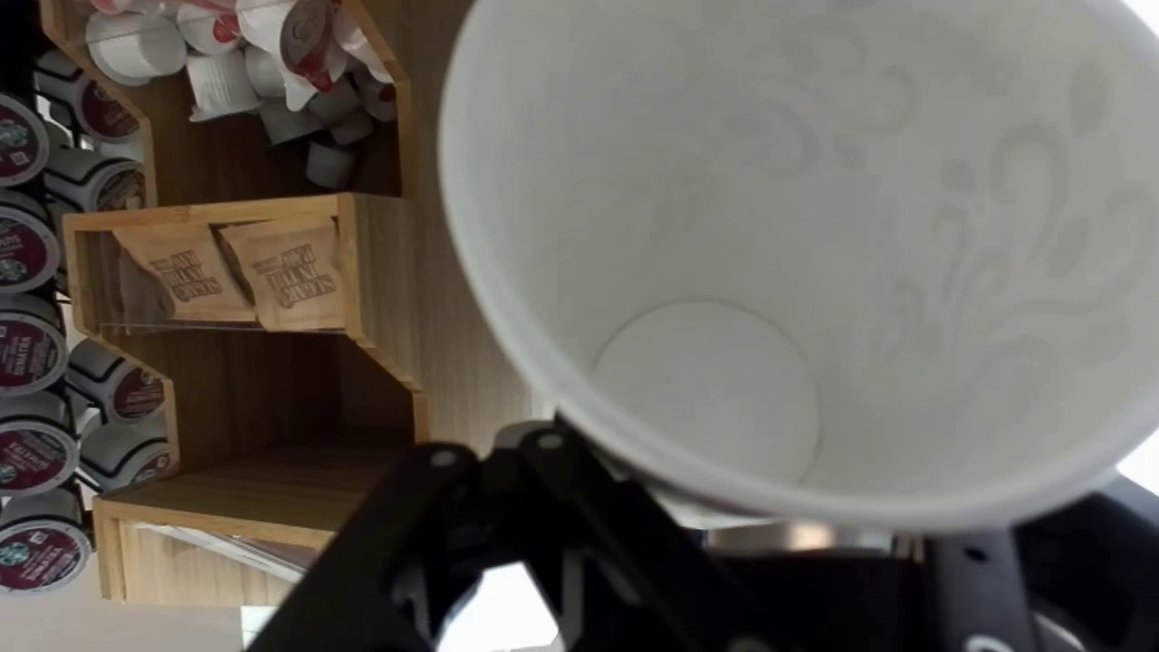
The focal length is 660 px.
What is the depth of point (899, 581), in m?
0.089
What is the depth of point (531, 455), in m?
0.118
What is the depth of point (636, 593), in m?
0.079
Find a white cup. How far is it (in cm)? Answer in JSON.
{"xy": [219, 80], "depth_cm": 34.5}
